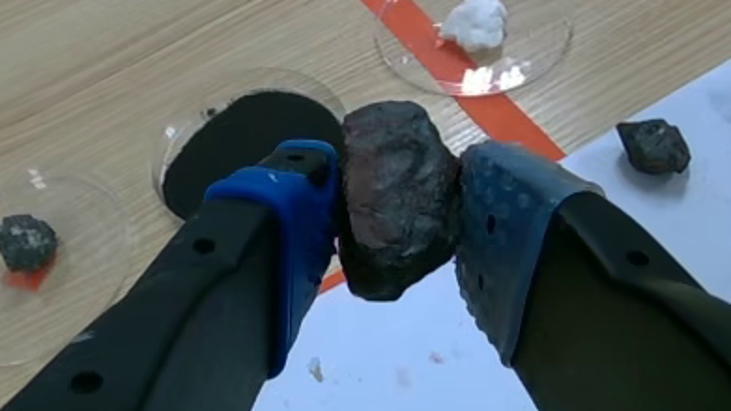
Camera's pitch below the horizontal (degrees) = 57
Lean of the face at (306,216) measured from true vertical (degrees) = 3
